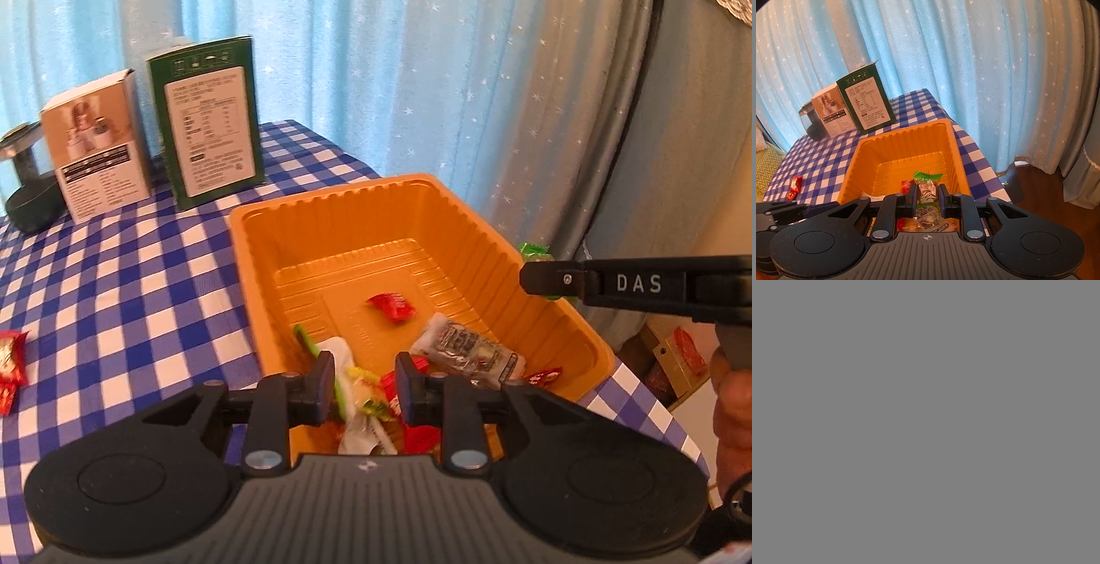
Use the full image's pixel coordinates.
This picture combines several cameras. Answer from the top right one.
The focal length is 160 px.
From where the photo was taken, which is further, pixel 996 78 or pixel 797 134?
pixel 797 134

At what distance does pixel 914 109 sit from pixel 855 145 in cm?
23.7

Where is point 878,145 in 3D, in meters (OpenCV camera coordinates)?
(-0.110, -0.008, 0.357)

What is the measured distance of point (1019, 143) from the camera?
97.9 cm

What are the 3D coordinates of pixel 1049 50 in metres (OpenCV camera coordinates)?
(0.639, -0.518, 0.537)

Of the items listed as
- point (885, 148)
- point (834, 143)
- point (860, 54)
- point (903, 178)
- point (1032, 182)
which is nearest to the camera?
point (903, 178)

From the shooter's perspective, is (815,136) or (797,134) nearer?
(815,136)

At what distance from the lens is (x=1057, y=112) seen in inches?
28.06

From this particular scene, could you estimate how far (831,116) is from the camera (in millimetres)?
525

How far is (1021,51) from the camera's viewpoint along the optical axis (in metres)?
0.568

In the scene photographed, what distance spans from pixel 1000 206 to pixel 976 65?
72.4cm

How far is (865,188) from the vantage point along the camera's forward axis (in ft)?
0.993

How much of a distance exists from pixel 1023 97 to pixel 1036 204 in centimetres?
70.8

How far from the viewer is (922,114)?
1.669 feet

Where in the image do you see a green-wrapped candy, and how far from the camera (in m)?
[927, 182], 0.139 m

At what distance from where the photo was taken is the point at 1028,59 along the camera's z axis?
597 mm

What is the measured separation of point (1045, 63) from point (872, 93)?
860 mm

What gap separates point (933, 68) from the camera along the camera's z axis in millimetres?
695
